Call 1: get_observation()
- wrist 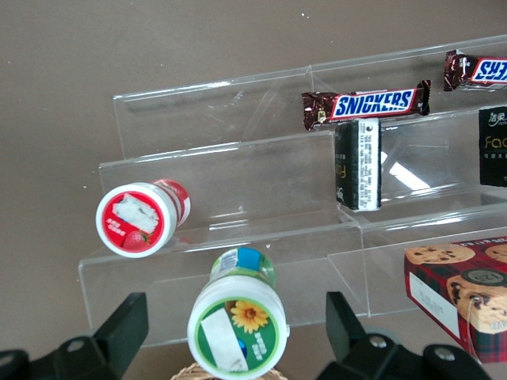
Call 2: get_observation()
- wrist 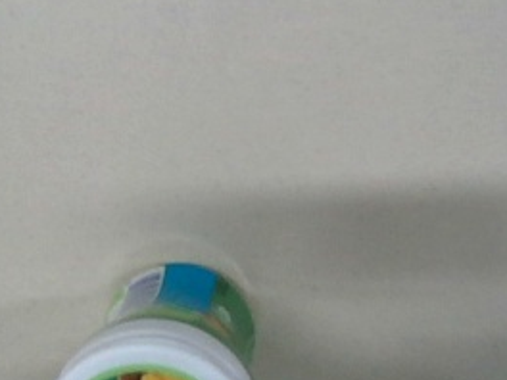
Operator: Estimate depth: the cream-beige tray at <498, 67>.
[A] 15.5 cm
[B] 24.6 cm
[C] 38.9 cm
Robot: [B] 24.6 cm
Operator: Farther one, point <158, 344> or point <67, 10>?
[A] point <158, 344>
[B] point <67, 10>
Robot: [B] point <67, 10>
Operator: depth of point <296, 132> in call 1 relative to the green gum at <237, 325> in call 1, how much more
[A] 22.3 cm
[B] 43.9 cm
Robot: [A] 22.3 cm
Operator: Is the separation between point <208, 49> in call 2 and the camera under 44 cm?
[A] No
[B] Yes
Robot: [B] Yes
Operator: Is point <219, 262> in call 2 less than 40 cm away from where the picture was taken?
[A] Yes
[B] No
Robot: [A] Yes
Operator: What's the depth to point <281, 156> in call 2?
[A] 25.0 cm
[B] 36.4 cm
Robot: [A] 25.0 cm
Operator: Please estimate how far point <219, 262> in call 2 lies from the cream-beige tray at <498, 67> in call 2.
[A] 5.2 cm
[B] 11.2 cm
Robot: [B] 11.2 cm
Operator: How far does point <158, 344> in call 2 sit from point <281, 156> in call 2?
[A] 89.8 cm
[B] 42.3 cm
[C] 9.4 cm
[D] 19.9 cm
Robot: [C] 9.4 cm
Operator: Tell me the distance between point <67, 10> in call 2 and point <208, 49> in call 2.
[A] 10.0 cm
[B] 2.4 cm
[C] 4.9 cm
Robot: [C] 4.9 cm
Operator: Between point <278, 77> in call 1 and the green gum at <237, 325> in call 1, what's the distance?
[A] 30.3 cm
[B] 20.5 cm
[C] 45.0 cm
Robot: [A] 30.3 cm
